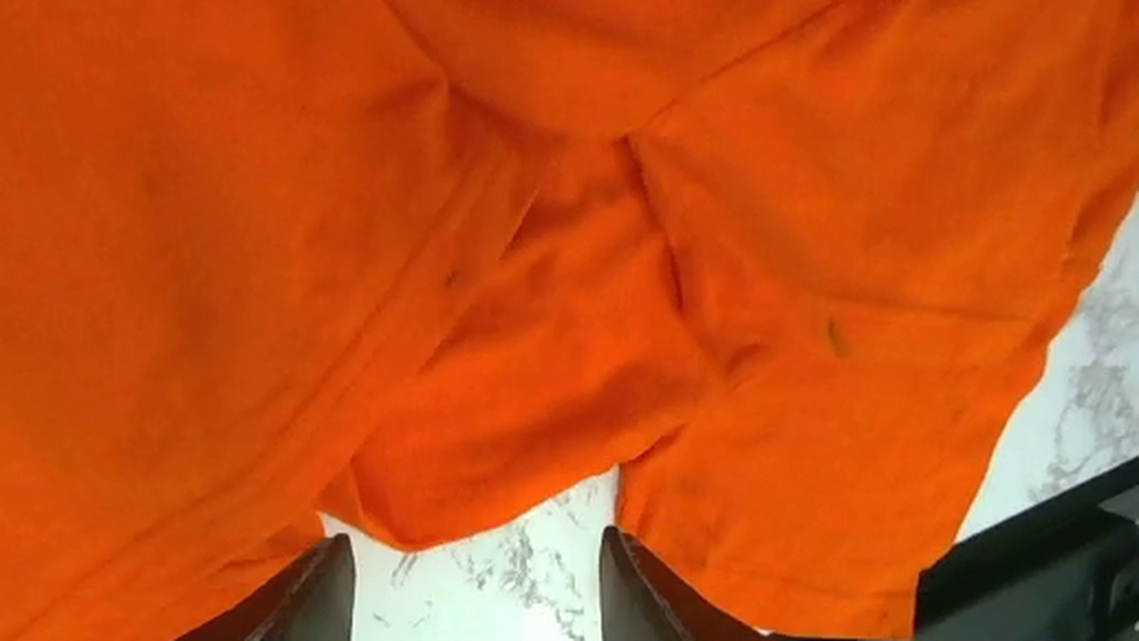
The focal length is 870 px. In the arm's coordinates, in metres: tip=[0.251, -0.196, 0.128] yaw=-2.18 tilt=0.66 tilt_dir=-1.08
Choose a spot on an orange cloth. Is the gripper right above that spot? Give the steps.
Orange cloth: at (183, 234)
Going straight down, the gripper lands at: (364, 426)
Offset right in the image ≈ -0.040 m
Offset up in the image ≈ 0.051 m
Image right, in the arm's axes = (cos(yaw), sin(yaw)) = (cos(-2.18), sin(-2.18)) = (-0.572, -0.820)
Image up, in the arm's axes = (-sin(yaw), cos(yaw)) = (0.820, -0.572)
Move = offset right * image right + offset up * image up = -0.040 * (-0.572, -0.820) + 0.051 * (0.820, -0.572) = (0.065, 0.004) m
New position = tip + move = (0.251, -0.196) + (0.065, 0.004) = (0.316, -0.192) m
Length of the move = sqrt(0.065^2 + 0.004^2) = 0.065 m
Lined up (within 0.02 m)? 0.065 >= 0.02, so no
